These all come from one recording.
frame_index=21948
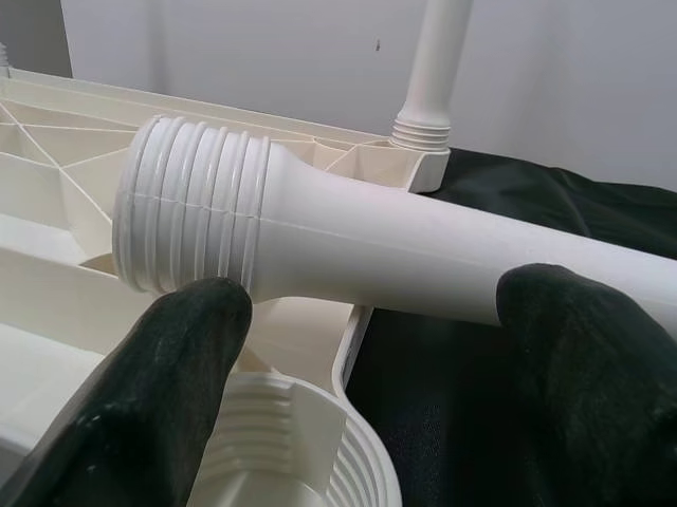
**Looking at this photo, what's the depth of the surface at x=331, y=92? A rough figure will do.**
60 centimeters.

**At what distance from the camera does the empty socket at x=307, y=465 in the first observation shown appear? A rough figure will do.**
10 centimeters.

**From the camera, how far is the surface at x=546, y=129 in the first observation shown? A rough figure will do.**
52 centimeters.

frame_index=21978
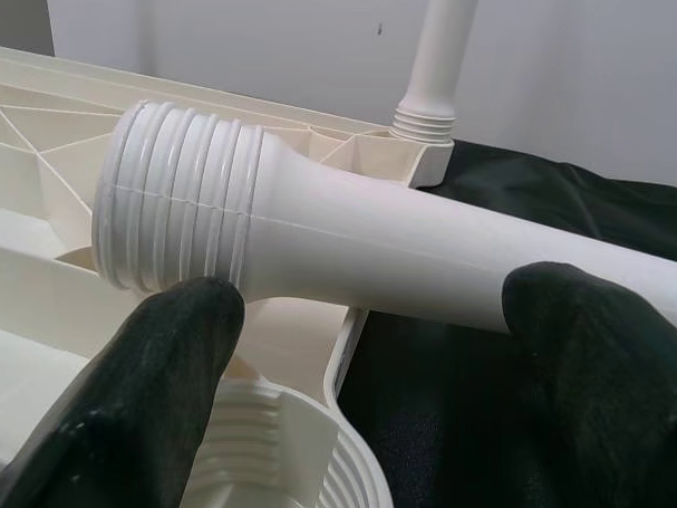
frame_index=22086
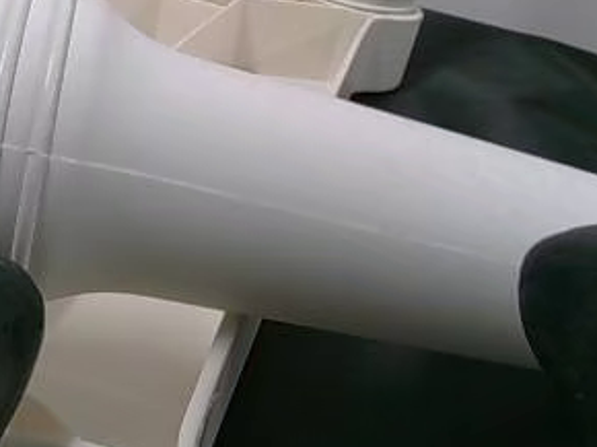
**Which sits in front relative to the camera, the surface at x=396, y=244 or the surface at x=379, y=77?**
The surface at x=396, y=244.

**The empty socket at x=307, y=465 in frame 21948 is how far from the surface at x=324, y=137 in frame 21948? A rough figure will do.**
33 centimeters.

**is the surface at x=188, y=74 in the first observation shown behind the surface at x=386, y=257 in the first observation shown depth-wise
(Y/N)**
Y.

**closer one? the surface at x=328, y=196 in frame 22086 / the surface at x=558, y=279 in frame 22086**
The surface at x=558, y=279 in frame 22086.

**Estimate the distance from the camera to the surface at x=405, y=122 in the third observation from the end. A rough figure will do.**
36 centimeters.

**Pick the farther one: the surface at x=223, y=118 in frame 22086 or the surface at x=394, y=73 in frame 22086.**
The surface at x=394, y=73 in frame 22086.

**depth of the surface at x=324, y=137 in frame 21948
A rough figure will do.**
39 centimeters.

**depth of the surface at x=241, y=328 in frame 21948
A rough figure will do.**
9 centimeters.

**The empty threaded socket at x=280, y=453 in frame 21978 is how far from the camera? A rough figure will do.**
11 centimeters.

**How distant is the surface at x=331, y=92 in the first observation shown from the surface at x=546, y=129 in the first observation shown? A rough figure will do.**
29 centimeters.

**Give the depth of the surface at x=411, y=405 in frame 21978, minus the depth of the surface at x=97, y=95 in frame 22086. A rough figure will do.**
4 centimeters.

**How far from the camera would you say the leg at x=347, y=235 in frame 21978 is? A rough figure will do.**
12 centimeters.

